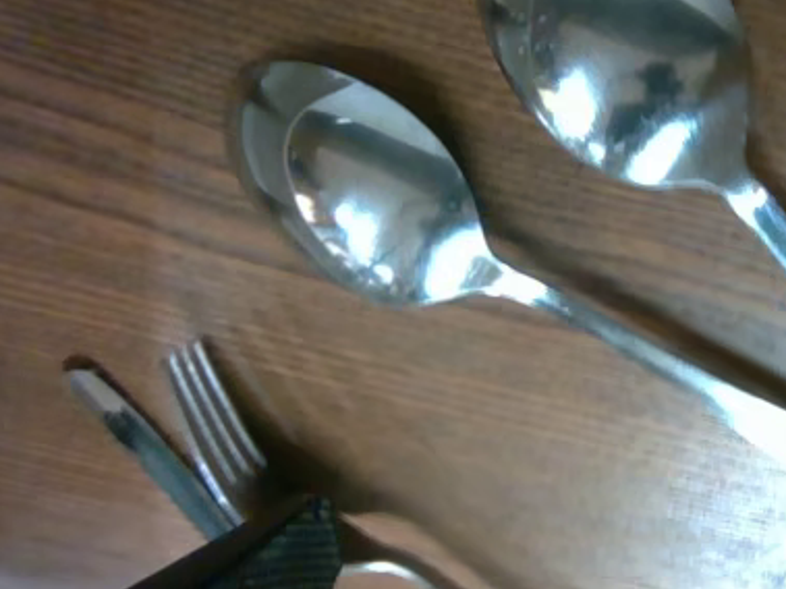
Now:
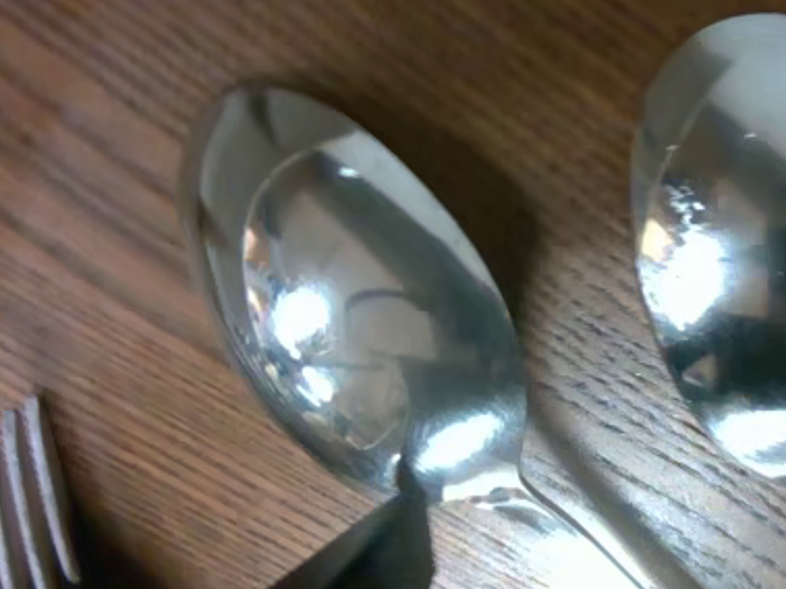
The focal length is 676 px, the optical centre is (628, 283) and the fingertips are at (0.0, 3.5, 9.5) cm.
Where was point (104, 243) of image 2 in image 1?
[203, 216]
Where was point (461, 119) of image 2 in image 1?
[373, 38]
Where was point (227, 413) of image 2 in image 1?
[314, 311]
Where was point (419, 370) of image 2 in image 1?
[427, 229]
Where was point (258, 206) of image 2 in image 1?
[288, 157]
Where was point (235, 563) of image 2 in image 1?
[361, 425]
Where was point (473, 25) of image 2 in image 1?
out of view
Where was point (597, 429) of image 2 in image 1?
[552, 224]
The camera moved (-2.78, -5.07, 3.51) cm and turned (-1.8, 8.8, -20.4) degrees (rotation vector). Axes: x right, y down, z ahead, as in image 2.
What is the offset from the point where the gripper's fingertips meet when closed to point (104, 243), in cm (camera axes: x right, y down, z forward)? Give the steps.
Match in image 1: (203, 216)
Lens distortion: small
With the camera's turn undone = (203, 216) rotated by (1.8, -8.8, 20.4) degrees = (103, 4)
Parallax in y = 4 − 243 = -239 px
Pixels from centre = 4 − 283 = -279 px
Depth = (focal length × move down − pixels from centre × move ahead) / parallax = (676 × (-5.07) − (-279) × 3.51) / (-239) = (-3427.32 − (-979.29)) / (-239) = -2448.03 / (-239) = 10.2 cm
Right of the camera = (x − centre x) × depth / focal length = (104 − 628) × 10.2 / 676 = -7.9 cm
Down from the camera = (y − centre y) × depth / focal length = (243 − 283) × 10.2 / 676 = -0.6 cm
Offset = (right, down, depth) − fingertips = (-7.9, -0.6, 10.2) − (0.0, 3.5, 9.5) = (-7.9, -4.1, 0.7) cm
Between the fingers? no
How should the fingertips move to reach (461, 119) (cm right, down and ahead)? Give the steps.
Match in image 1: (373, 38)
Lens distortion: small
With the camera's turn undone = (373, 38) rotated by (1.8, -8.8, 20.4) degrees = (361, -101)
Parallax in y = -101 − 119 = -220 px
Pixels from centre = -101 − 283 = -384 px
Depth = (focal length × move down − pixels from centre × move ahead) / parallax = (676 × (-5.07) − (-384) × 3.51) / (-220) = (-3427.32 − (-1347.84)) / (-220) = -2079.48 / (-220) = 9.5 cm
Right of the camera = (x − centre x) × depth / focal length = (461 − 628) × 9.5 / 676 = -2.3 cm
Down from the camera = (y − centre y) × depth / focal length = (119 − 283) × 9.5 / 676 = -2.3 cm
Offset = (right, down, depth) − fingertips = (-2.3, -2.3, 9.5) − (0.0, 3.5, 9.5) = (-2.3, -5.8, 0.0) cm
Between the fingers? no
